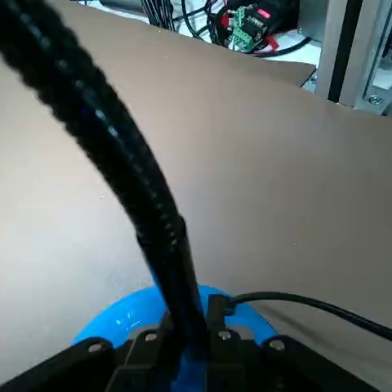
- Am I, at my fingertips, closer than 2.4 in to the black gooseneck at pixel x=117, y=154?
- No
